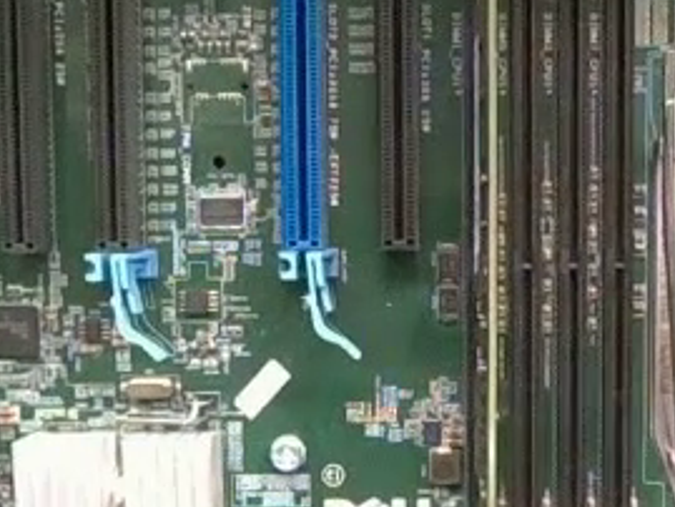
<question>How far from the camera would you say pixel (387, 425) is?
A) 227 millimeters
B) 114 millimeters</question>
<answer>A</answer>
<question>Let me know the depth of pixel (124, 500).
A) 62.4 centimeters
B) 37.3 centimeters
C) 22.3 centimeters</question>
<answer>C</answer>
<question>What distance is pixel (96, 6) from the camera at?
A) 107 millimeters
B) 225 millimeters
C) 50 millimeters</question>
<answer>B</answer>
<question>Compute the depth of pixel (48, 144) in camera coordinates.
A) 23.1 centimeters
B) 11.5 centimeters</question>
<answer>A</answer>
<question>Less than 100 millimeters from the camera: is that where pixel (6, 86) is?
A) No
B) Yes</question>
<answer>A</answer>
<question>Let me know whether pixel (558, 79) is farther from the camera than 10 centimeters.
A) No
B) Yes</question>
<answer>B</answer>
